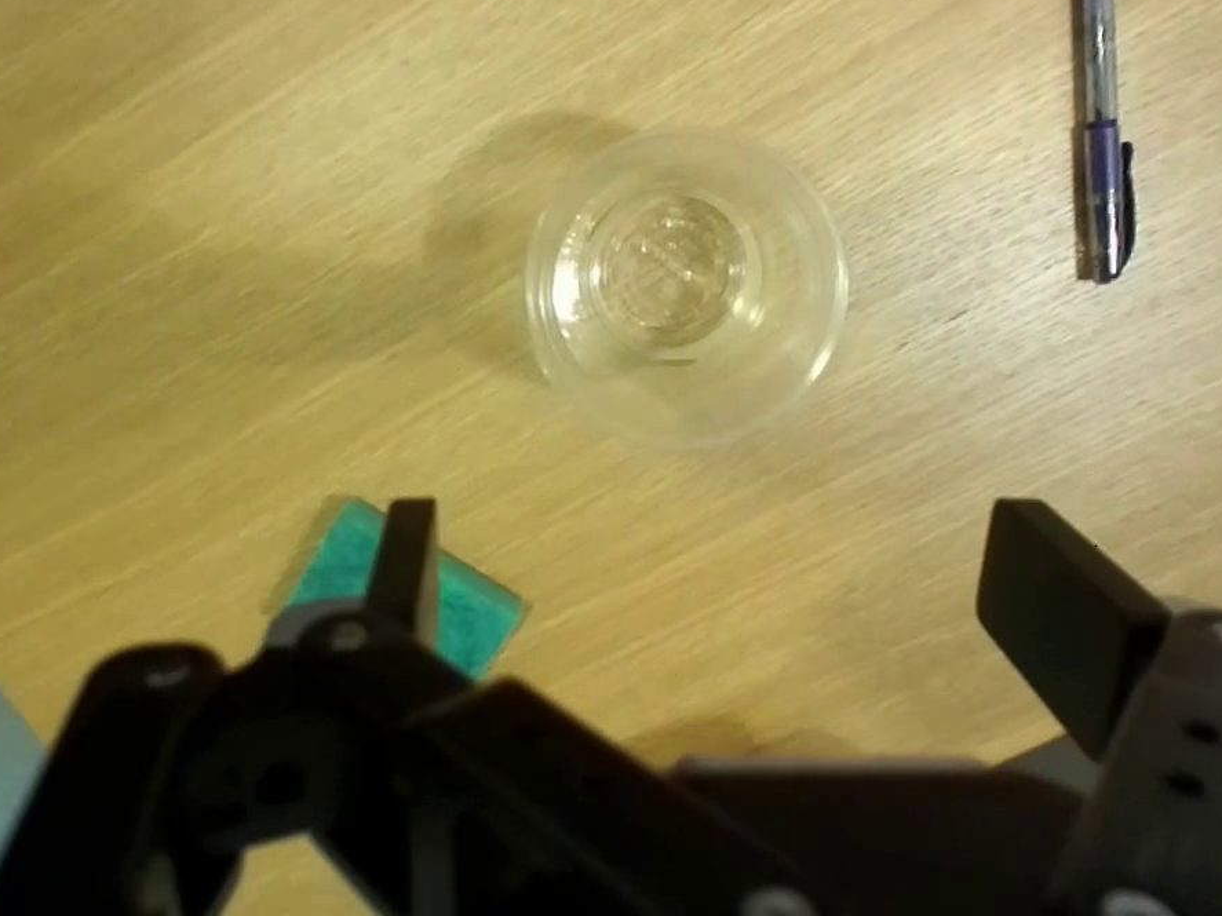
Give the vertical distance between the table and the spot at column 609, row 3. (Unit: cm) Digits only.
0.0
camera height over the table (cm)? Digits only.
38.1
